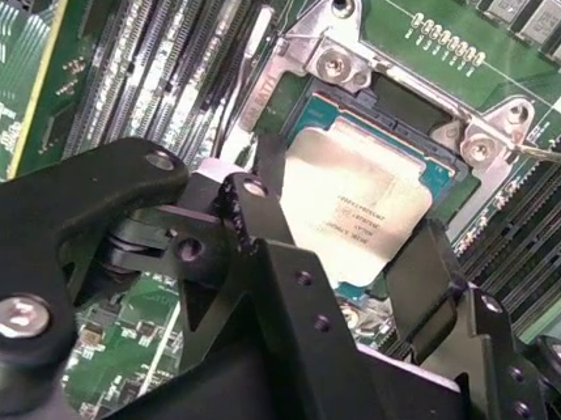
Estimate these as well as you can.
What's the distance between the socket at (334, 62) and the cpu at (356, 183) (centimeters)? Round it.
approximately 3 cm
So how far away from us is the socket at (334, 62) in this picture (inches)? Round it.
approximately 5 in
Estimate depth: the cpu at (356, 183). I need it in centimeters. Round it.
approximately 14 cm
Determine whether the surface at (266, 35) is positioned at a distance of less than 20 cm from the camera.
yes
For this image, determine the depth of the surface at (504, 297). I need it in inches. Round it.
approximately 7 in
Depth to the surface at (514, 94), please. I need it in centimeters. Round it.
approximately 14 cm
